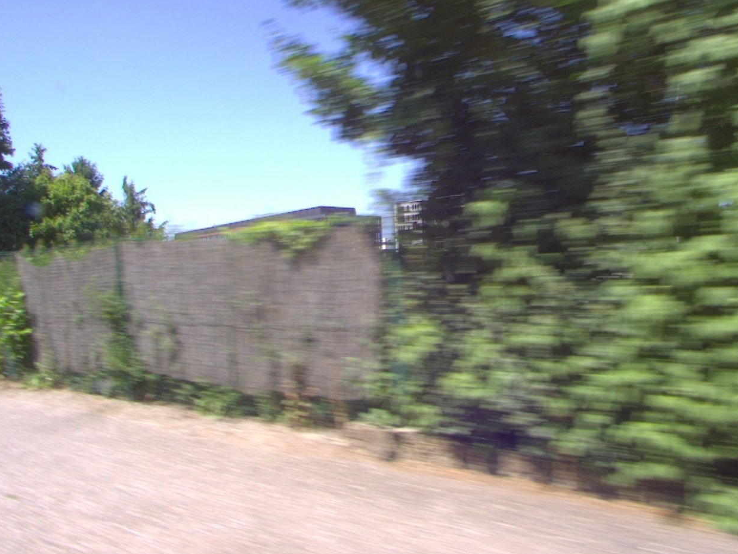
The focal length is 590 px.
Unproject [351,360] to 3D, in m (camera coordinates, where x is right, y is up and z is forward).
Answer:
(-0.14, -0.63, 4.63)

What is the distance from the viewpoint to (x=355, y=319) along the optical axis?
4.85 m

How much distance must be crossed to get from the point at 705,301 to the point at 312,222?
310 centimetres

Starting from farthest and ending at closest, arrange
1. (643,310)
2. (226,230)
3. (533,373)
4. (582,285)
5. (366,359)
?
1. (226,230)
2. (366,359)
3. (533,373)
4. (582,285)
5. (643,310)

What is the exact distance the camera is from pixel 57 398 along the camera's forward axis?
24.3ft

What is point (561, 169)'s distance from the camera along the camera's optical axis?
3.51 meters

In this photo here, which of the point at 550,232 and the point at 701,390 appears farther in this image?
the point at 550,232

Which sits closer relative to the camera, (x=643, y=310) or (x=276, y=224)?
(x=643, y=310)

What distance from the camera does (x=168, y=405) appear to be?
651 cm

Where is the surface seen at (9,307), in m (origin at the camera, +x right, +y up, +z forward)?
(-4.91, -0.41, 8.27)

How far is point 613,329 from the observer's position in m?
3.27

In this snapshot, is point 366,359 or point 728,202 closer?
point 728,202

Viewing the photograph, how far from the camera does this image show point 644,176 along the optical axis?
3301 mm

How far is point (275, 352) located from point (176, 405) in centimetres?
178

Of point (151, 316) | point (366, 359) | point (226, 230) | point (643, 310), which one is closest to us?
point (643, 310)

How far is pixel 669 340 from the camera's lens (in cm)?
317

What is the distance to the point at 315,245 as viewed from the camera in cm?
506

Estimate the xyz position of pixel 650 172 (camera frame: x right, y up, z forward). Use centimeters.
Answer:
(145, 51, 295)

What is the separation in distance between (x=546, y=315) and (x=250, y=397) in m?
3.13

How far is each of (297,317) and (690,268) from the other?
10.6 feet

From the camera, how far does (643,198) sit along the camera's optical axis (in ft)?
10.7

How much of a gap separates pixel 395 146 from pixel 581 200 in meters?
1.25

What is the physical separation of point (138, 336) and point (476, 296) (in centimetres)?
433
